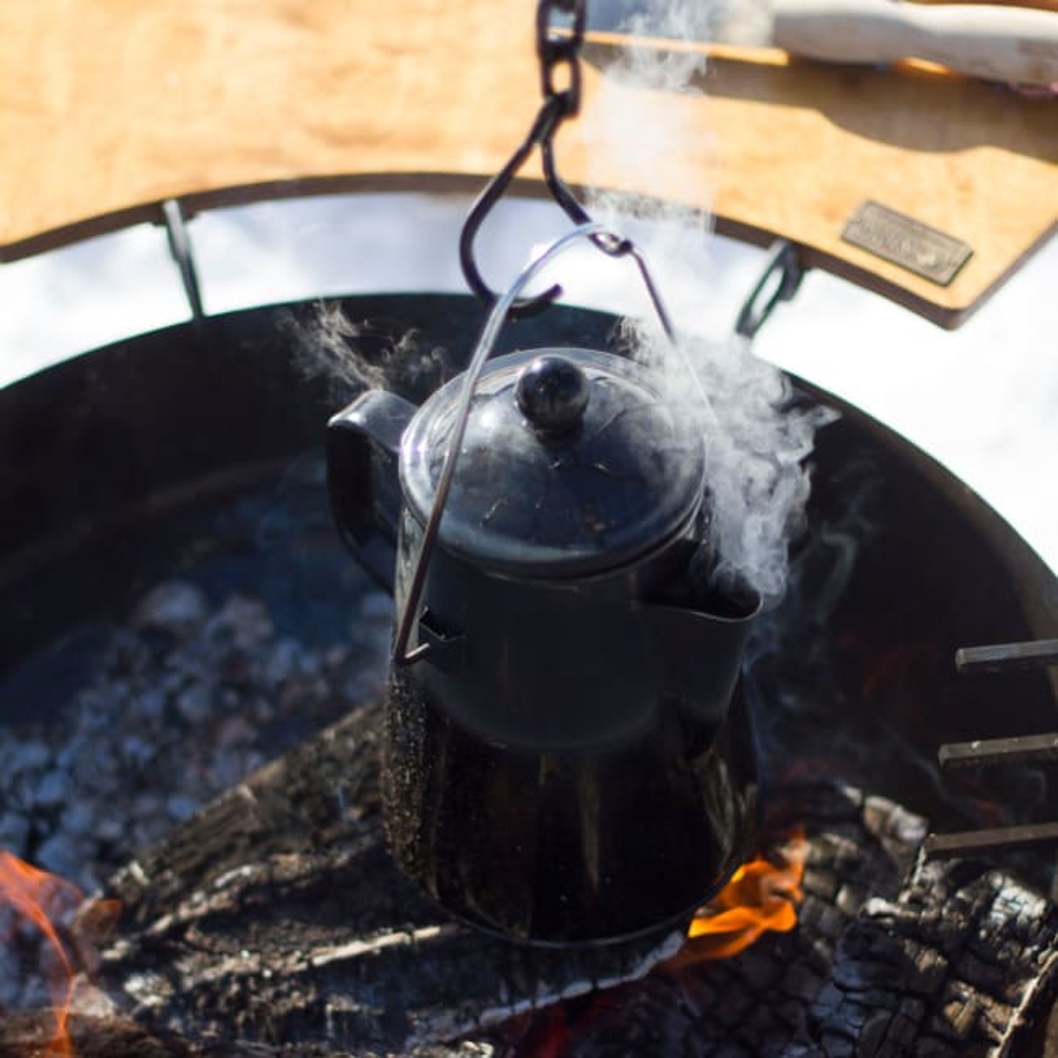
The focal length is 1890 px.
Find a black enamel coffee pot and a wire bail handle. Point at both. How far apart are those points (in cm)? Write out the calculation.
Black enamel coffee pot: at (552, 640), depth ≈ 71.9 cm
Wire bail handle: at (467, 397), depth ≈ 68.5 cm
Offset in the image plane ≈ 9.5 cm
Depth offset = 71.9 − 68.5 = 3.4 cm
Straight-line distance = √(offset in the image plane² + depth offset²) = √(9.5² + 3.4²) = 10.1 cm
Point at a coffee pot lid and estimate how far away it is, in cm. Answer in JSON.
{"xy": [557, 466], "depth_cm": 70.8}
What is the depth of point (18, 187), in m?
1.00
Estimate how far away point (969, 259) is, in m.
0.96
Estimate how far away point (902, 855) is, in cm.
95.1
